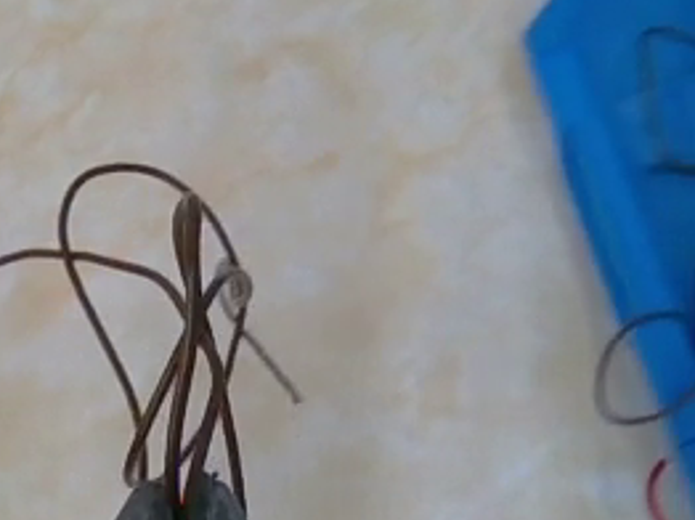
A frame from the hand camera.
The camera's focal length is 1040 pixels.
Tell me if the point at <521, 478> is farther away than the point at <88, 282>. (Y/N) N
Compute the depth of the point at <266, 144> in camera coordinates. In centimetres, please. Around 45.6 cm.
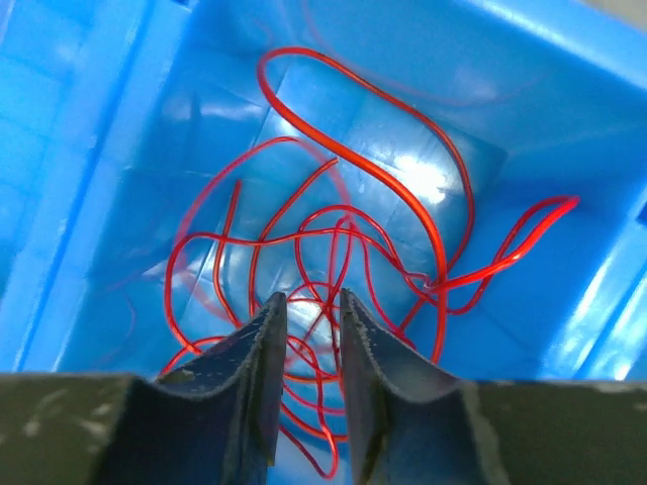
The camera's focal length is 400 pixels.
Tell me if the point at <36, 298> is farther away than the point at <402, 387>. (Y/N) Y
Compute the depth of the point at <617, 71> in camera coordinates. In centimetres, please. Around 10.1 cm.
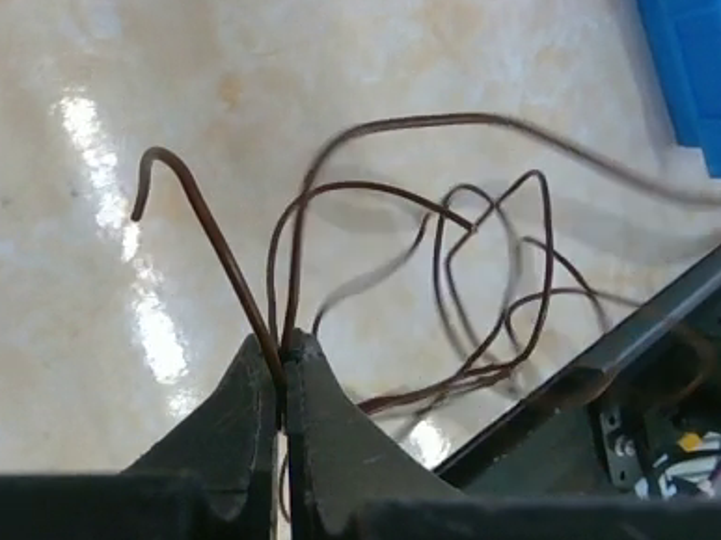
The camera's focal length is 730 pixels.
Tell me if the point at <187, 425> is farther away than the point at <200, 144>. (Y/N) N
Compute the depth of the point at <73, 231> in camera coordinates. In centimetres, please. Around 24.3 cm.
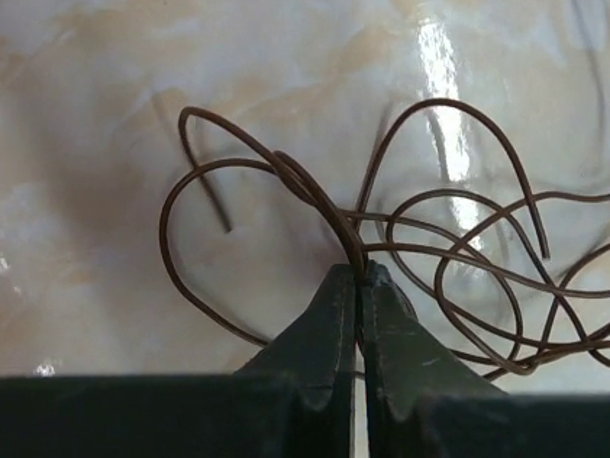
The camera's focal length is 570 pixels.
Tell me if the point at <609, 21> is farther away than the point at <562, 334>. (Y/N) N
Compute the depth of the point at <329, 267> in camera coordinates. In centimetres, please. Around 15.1 cm.
